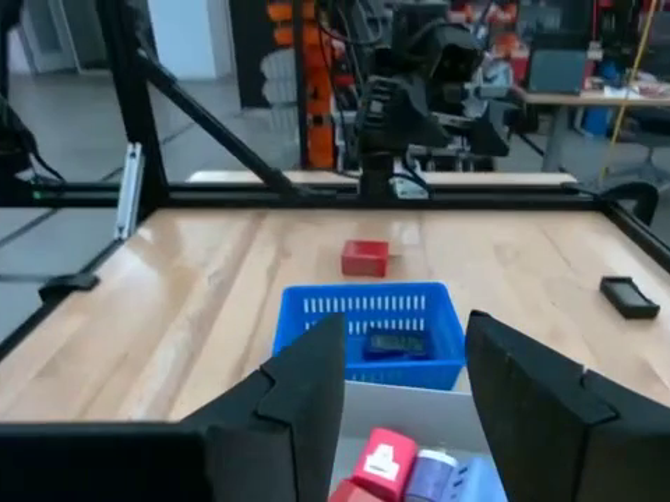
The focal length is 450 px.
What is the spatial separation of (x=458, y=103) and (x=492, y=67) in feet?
5.95

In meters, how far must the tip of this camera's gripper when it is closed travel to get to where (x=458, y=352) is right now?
0.26

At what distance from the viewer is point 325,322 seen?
97 millimetres

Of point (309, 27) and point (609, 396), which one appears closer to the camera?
point (609, 396)

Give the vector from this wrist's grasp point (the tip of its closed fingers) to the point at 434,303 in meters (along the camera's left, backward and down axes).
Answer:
(-0.077, -0.309, 0.030)

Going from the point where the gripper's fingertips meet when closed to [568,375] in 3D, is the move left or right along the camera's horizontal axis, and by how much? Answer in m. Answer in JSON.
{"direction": "right", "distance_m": 0.020}

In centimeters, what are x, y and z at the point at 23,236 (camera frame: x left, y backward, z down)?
(172.9, -257.8, -8.1)

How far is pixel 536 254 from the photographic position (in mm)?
570

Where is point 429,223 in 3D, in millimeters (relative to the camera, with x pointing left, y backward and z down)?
(-140, -657, -40)

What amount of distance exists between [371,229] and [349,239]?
44mm

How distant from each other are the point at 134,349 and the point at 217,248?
0.664 ft

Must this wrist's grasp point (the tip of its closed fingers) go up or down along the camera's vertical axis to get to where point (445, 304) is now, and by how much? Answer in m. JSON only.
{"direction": "down", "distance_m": 0.028}

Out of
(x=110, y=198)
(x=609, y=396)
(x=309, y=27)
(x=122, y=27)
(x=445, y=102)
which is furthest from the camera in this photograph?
(x=309, y=27)

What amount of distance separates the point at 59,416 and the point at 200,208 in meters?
0.41

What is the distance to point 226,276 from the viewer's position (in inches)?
21.48

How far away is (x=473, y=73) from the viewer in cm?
48.2

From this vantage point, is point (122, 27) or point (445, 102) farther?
point (122, 27)

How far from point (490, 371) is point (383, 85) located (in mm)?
419

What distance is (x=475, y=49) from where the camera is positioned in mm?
460

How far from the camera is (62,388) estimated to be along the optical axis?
1.288ft

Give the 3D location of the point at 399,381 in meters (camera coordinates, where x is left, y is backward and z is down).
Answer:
(-0.049, -0.334, 0.098)

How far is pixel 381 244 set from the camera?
55.0 cm

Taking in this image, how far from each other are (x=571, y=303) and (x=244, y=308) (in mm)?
354

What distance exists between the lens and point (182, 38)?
4.68 meters

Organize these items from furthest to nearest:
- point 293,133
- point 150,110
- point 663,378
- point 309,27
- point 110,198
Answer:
point 293,133, point 309,27, point 110,198, point 150,110, point 663,378

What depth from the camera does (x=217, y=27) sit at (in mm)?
4605
